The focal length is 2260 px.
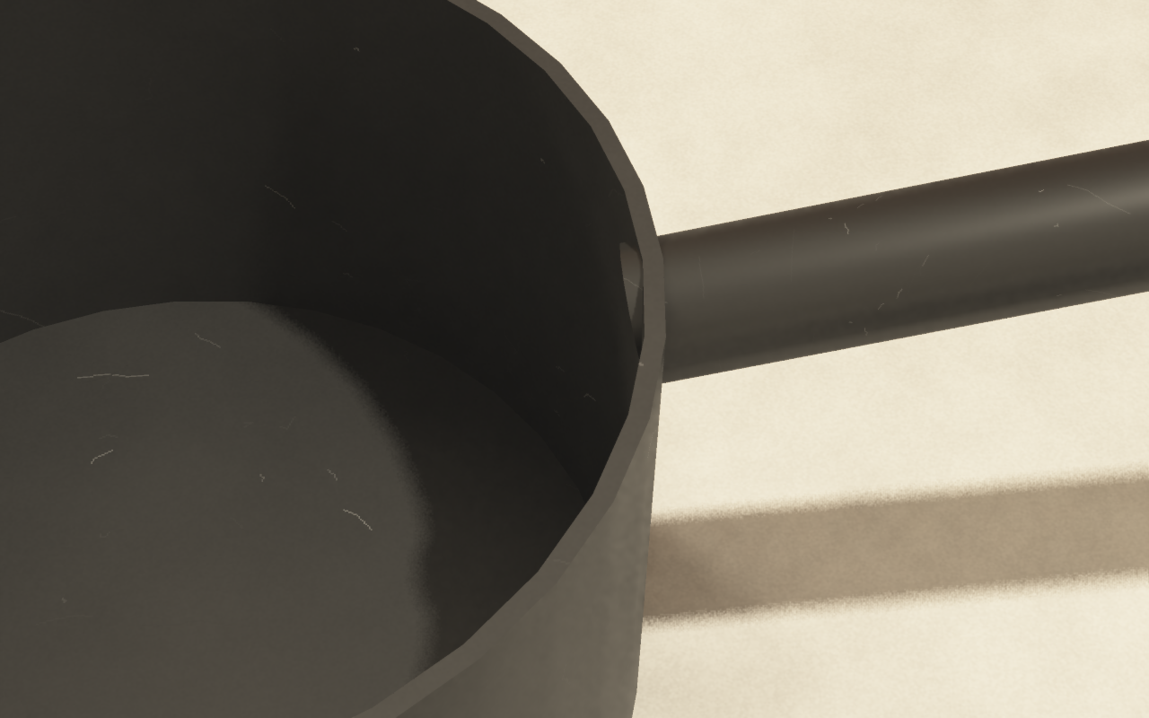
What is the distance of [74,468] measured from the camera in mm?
416

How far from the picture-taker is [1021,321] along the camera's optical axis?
0.443 m

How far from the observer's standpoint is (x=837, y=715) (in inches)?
15.23

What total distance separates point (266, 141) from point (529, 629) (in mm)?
147

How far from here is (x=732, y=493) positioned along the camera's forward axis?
41.7 cm

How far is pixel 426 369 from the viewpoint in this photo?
431 millimetres

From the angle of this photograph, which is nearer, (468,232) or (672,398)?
(468,232)

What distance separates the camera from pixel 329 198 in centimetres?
41.5

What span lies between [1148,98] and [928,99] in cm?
4.7

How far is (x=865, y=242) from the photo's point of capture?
32.2 cm

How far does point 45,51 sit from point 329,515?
0.096 m

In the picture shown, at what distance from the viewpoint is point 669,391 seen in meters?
0.432

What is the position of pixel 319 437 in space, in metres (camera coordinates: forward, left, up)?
(0.421, 0.048, -0.015)

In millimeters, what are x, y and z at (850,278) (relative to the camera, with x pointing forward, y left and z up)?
(322, -39, 11)

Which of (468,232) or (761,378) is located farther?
(761,378)

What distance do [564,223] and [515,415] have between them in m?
0.065

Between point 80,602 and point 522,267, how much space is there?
0.098 m

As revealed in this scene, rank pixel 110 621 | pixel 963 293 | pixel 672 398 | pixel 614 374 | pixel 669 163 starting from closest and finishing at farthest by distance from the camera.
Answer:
pixel 963 293 < pixel 614 374 < pixel 110 621 < pixel 672 398 < pixel 669 163

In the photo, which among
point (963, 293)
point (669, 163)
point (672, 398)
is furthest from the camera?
point (669, 163)

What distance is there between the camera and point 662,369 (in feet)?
1.054

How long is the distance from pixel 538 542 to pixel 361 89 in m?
0.086

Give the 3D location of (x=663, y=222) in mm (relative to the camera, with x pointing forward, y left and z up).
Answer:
(461, -18, 28)
